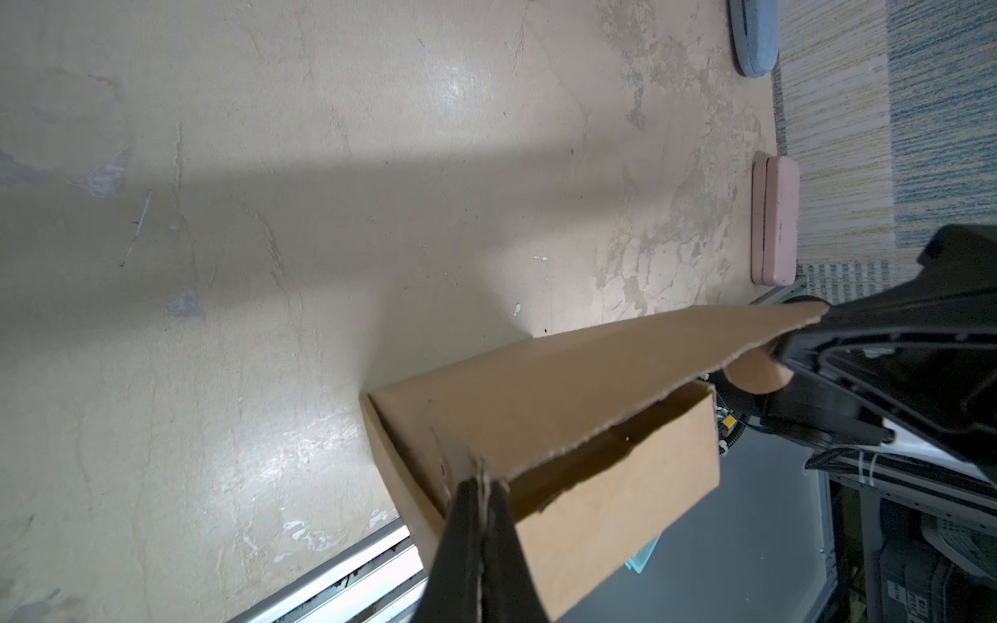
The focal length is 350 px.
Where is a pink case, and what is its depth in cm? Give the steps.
Position in the image: (777, 174)
Edges: (751, 220), (797, 221)
Span in pixels = sqrt((797 - 751)**2 + (221 - 220)**2) = 46 px
Real span ~ 6.5 cm
Distance from the camera = focal length * real span / span in pixels = 350 * 6.5 / 46 = 49.5 cm
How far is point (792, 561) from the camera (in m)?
0.575
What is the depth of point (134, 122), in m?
0.185
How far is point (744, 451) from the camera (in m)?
0.500
